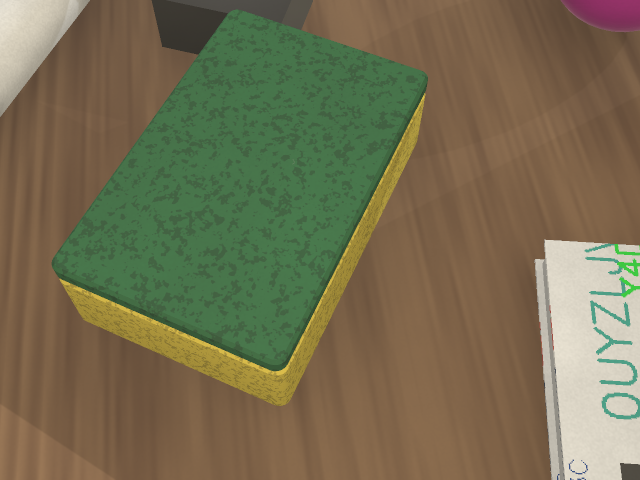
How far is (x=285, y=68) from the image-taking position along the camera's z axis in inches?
9.41

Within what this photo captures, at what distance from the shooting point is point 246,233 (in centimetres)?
21.0

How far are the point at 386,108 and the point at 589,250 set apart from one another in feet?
0.23

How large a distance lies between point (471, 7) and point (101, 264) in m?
0.17

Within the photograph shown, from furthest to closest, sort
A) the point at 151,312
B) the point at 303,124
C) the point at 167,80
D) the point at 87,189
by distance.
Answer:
the point at 167,80, the point at 87,189, the point at 303,124, the point at 151,312

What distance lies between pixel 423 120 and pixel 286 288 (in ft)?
0.32

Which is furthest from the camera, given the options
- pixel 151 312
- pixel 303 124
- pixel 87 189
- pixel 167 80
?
pixel 167 80

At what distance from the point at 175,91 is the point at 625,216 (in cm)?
14.4

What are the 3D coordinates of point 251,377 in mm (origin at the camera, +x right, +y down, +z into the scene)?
(-18, 36, 207)

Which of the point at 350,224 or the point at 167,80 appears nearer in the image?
the point at 350,224

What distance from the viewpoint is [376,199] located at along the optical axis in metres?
0.23

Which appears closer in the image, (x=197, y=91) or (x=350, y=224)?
(x=350, y=224)

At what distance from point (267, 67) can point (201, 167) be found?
0.04m

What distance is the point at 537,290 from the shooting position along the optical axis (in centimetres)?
23.8

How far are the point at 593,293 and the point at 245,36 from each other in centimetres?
12.8

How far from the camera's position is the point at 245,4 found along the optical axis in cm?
26.6

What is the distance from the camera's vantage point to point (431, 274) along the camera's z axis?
24.1cm

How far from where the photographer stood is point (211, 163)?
22.1 cm

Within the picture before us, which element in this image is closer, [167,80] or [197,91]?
[197,91]

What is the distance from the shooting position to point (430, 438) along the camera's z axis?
21.5cm

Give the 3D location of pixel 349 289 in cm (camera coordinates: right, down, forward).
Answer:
(0.9, 1.5, 23.8)

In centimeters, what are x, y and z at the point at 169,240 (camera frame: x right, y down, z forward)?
(-3.9, 0.0, 20.9)

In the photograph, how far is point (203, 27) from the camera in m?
0.27
